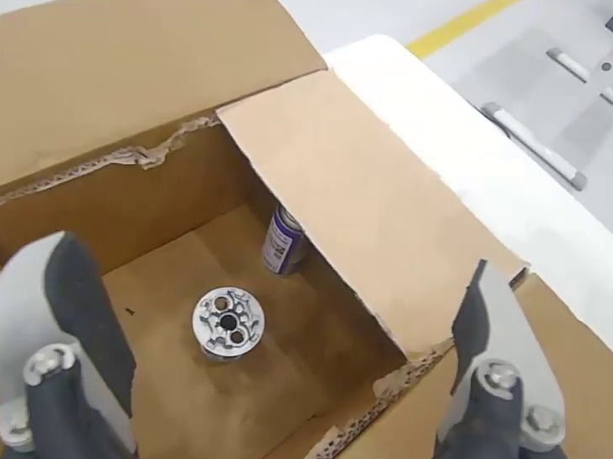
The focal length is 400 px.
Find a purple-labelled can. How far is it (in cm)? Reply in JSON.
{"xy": [285, 237], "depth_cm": 34.7}
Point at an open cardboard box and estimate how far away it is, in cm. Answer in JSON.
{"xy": [102, 77], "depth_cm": 27.9}
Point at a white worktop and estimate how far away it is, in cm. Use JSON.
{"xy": [528, 194], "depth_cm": 55.1}
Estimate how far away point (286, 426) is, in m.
0.34
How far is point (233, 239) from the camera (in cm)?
41.6
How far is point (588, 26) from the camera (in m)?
2.21
